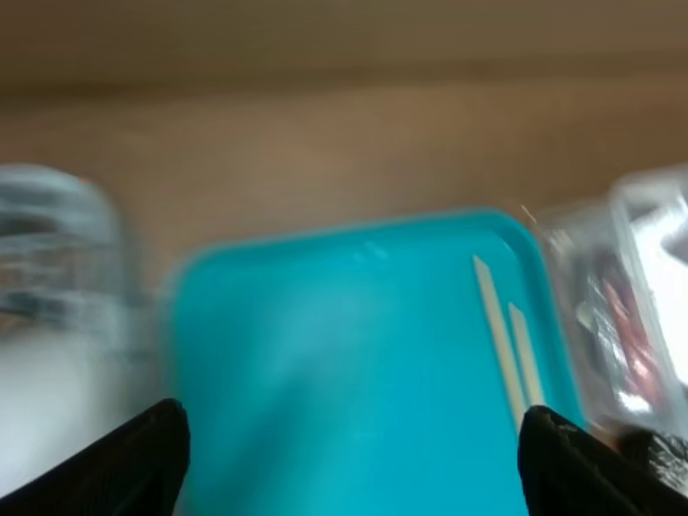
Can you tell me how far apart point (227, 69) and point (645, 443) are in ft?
1.50

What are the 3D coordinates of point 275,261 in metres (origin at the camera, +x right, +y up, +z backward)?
(-0.054, -0.003, -0.374)

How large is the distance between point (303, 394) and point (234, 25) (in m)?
0.26

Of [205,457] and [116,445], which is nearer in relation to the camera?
[116,445]

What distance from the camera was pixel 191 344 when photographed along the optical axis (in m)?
0.35

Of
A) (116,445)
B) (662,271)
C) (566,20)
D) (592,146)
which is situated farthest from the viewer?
(592,146)

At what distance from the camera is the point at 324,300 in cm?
37.6

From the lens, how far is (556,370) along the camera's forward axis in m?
0.39

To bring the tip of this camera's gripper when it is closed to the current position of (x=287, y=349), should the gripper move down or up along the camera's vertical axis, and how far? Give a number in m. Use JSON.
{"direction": "down", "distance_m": 0.036}

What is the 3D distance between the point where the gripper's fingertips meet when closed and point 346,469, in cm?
28.3

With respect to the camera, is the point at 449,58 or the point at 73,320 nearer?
the point at 73,320

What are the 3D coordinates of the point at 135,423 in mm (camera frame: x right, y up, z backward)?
(-36, -28, -80)

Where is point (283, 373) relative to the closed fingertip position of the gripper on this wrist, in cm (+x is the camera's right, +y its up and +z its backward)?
(-4.8, -5.4, -26.2)

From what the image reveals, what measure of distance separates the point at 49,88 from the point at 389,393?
1.103 feet

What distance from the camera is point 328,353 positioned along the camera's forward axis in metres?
0.37

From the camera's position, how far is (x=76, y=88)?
1.104ft

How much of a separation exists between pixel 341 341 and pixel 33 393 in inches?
8.48

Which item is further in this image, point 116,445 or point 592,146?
point 592,146

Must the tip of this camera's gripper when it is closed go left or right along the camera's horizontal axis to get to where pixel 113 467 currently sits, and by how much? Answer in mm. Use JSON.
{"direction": "left", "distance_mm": 35}

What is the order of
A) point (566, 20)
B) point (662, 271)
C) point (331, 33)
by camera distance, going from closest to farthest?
point (331, 33)
point (566, 20)
point (662, 271)

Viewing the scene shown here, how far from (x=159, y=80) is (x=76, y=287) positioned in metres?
0.16

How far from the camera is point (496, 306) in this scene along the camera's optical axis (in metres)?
0.40

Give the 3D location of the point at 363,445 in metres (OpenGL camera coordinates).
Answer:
(0.015, -0.143, -0.355)

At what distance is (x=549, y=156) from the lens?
0.45 meters

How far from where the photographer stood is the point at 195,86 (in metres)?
0.36

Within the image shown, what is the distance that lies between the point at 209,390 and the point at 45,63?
0.813ft

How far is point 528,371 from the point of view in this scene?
0.39 metres
